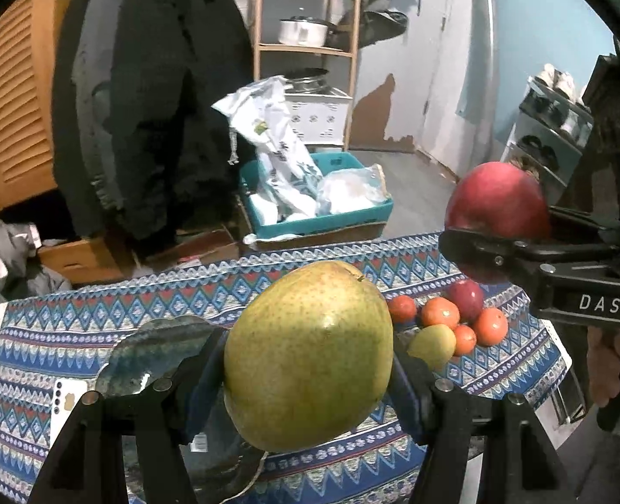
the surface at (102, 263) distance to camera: 67 cm
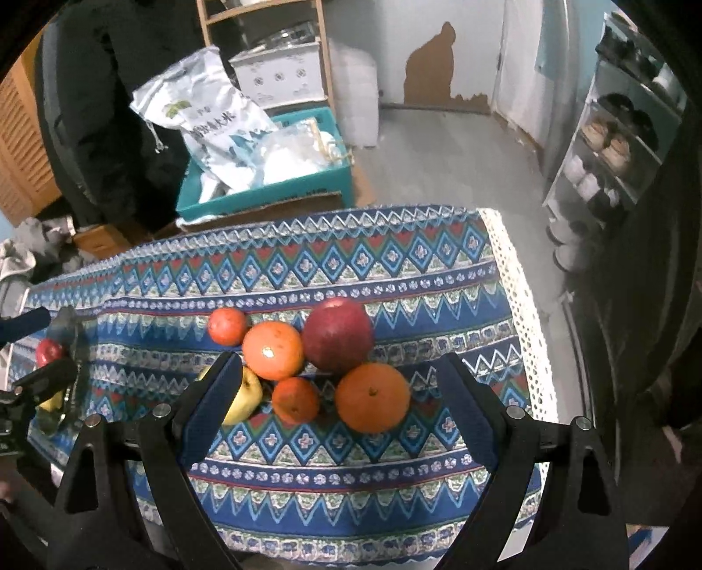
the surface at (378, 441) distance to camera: 23 cm
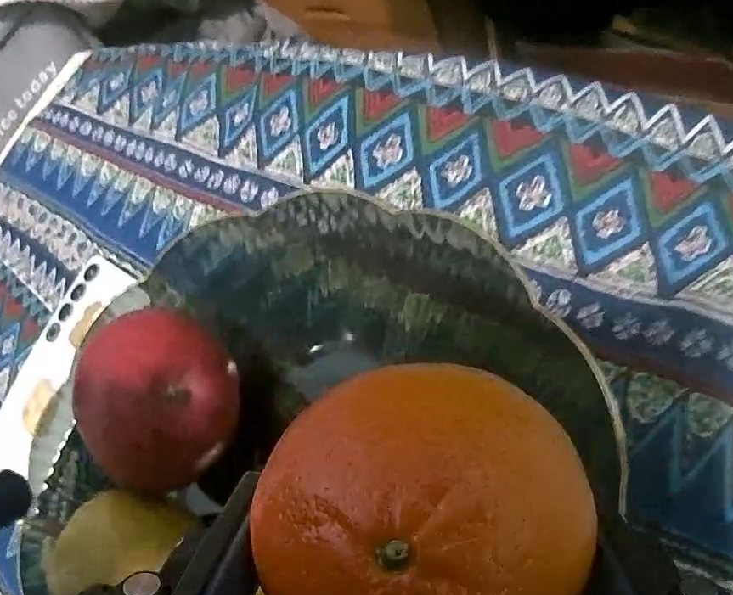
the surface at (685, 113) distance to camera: 19 cm
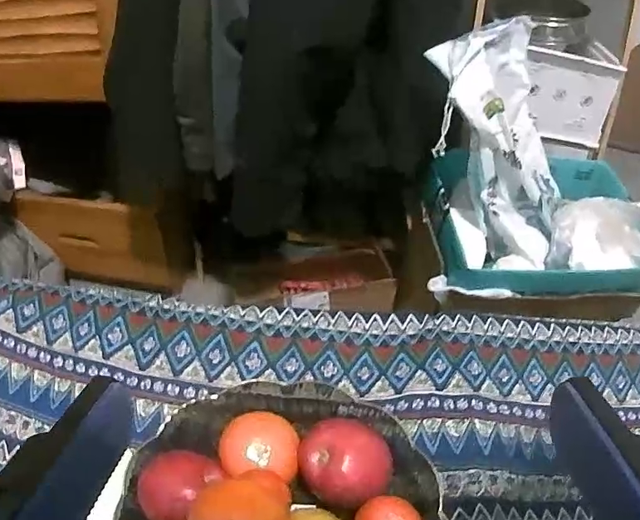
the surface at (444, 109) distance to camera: 64 cm
